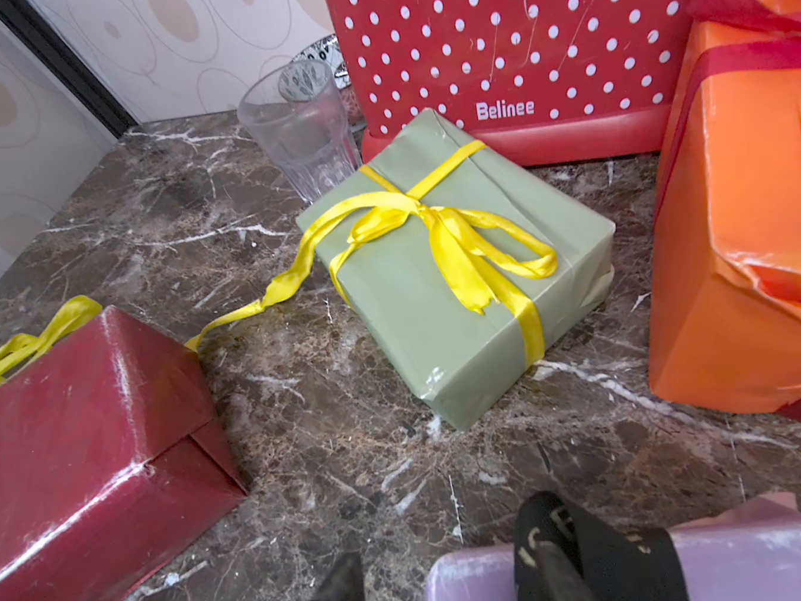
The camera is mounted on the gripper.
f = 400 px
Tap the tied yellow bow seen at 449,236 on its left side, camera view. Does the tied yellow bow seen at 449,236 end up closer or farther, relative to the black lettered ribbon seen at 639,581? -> Closer.
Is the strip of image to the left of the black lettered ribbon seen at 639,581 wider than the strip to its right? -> Yes.
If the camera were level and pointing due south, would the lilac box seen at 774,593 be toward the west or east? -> West.
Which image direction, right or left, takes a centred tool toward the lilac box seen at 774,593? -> Right.
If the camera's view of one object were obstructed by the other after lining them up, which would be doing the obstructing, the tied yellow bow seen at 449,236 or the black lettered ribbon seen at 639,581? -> The black lettered ribbon.
